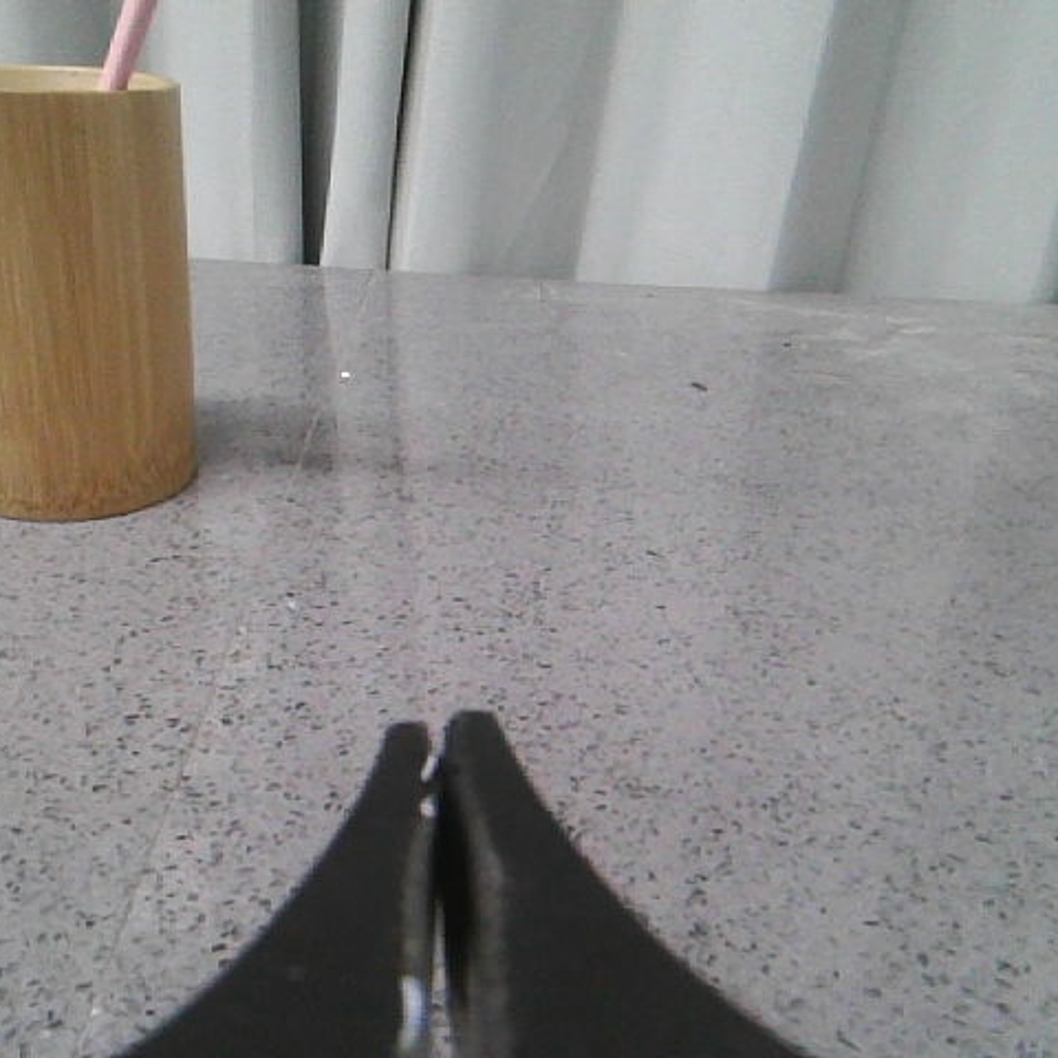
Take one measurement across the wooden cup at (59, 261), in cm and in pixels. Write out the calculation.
Physical span ≈ 14.7 cm
Endpoints: (26, 64), (102, 516)
Apparent span = √((102 − 26)² + (516 − 64)²) = 458 px
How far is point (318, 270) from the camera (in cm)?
65.6
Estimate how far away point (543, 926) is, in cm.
7.5
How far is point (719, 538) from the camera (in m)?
0.356
